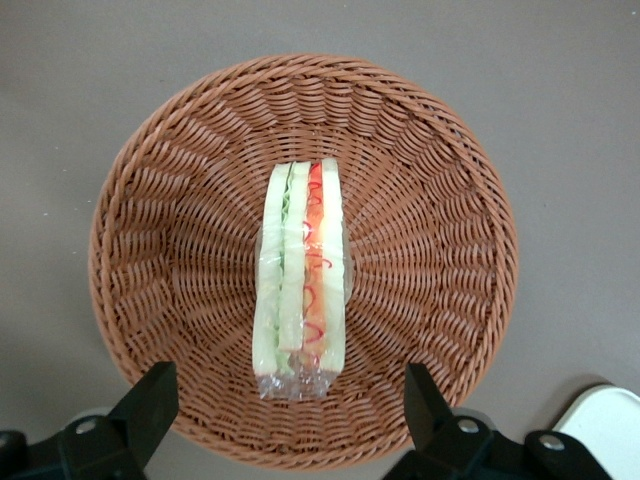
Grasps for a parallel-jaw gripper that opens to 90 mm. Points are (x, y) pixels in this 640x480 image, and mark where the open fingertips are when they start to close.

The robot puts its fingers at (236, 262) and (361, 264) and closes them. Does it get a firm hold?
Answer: Yes

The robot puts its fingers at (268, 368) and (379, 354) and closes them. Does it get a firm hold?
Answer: No

